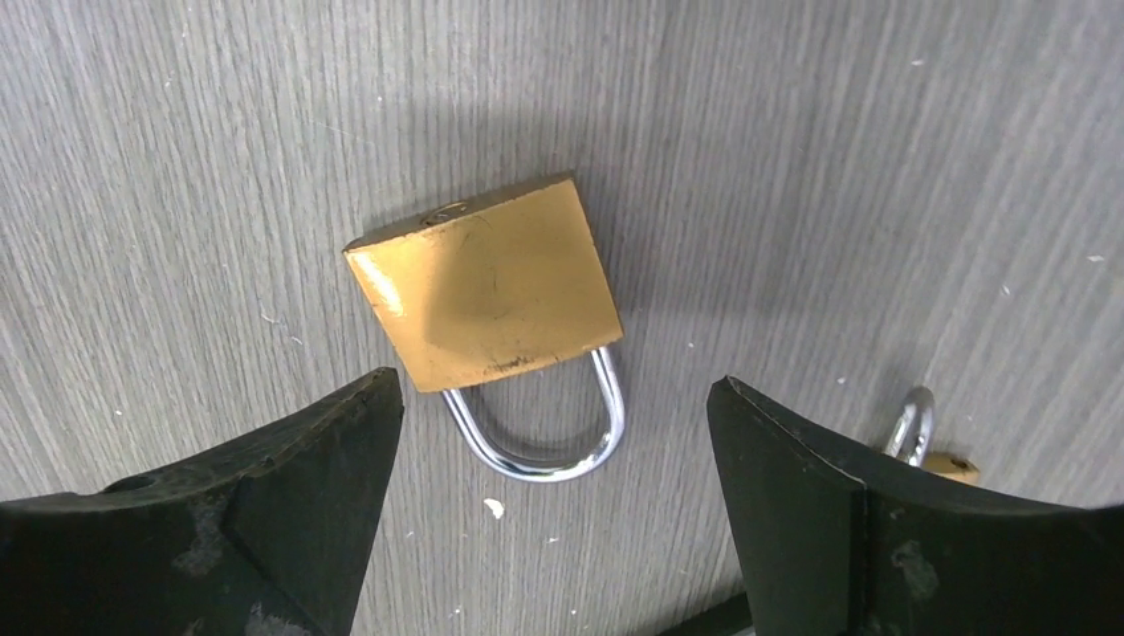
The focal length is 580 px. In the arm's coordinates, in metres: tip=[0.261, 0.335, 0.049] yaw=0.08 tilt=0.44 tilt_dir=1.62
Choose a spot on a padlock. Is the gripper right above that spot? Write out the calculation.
Padlock: at (477, 272)
Going straight down, the gripper lands at: (553, 349)
Error right in the image ≈ -0.020 m
Error up in the image ≈ 0.025 m
Image right, in the arm's axes = (cos(yaw), sin(yaw)) = (cos(0.08), sin(0.08)) = (0.997, 0.080)
Image up, in the arm's axes = (-sin(yaw), cos(yaw)) = (-0.080, 0.997)
Move = error right × image right + error up × image up = -0.020 × (0.997, 0.080) + 0.025 × (-0.080, 0.997) = (-0.022, 0.023) m
Goal = tip + move = (0.261, 0.335) + (-0.022, 0.023) = (0.239, 0.358) m
Length of the move = √((-0.022)² + 0.023²) = 0.032 m
Lined up (within 0.02 m)? 0.032 ≥ 0.02, so no
